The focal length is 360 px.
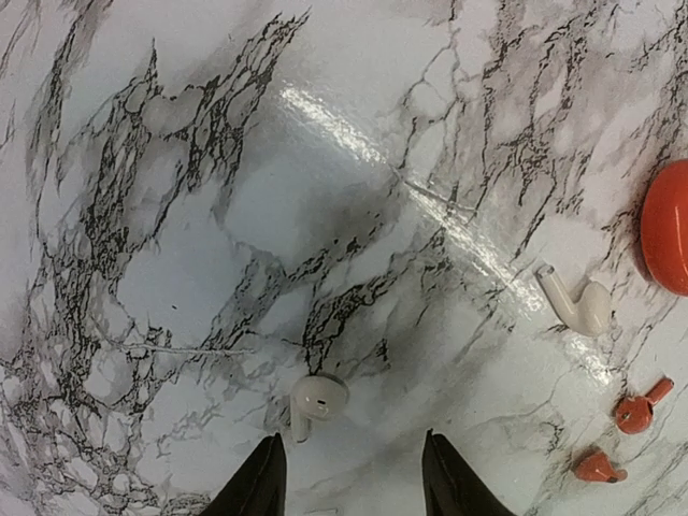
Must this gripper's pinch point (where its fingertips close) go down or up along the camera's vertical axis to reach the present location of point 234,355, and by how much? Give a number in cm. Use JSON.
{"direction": "up", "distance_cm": 2.1}

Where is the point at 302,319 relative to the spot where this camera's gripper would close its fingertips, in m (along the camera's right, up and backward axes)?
(-0.017, 0.035, -0.026)

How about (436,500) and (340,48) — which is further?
(340,48)

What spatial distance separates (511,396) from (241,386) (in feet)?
0.33

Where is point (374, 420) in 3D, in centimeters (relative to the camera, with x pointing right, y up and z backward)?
(0.9, -5.7, -12.5)

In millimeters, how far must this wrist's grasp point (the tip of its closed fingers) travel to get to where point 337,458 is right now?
44

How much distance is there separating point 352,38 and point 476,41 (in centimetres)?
4.0

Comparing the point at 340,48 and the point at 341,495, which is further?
the point at 341,495

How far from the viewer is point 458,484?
2.57 inches

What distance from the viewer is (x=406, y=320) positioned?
116mm

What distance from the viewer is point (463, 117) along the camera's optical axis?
0.10 metres

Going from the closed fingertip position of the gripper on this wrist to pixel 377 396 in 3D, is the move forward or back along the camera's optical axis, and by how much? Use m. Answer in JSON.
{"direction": "forward", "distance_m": 0.029}

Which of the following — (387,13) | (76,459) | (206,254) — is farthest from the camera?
(76,459)

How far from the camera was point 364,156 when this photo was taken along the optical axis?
0.11m

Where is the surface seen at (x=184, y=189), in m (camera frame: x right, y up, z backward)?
(-0.056, 0.026, -0.113)

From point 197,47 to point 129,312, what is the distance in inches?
4.02

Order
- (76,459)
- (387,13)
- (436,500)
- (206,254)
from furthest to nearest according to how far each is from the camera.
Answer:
(76,459)
(206,254)
(387,13)
(436,500)

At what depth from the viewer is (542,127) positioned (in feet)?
0.33

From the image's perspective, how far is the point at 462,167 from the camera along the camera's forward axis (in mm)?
104

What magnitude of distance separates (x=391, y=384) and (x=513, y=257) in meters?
0.06

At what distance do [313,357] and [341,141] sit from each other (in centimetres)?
7.1

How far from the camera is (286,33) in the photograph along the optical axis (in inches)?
3.92

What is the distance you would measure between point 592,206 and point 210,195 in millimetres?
128

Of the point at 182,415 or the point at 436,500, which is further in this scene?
the point at 182,415

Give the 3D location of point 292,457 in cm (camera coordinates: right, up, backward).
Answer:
(-2.3, -7.7, -13.2)

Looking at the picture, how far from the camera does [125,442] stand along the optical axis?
14.1 centimetres

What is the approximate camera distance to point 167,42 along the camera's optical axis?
102 millimetres
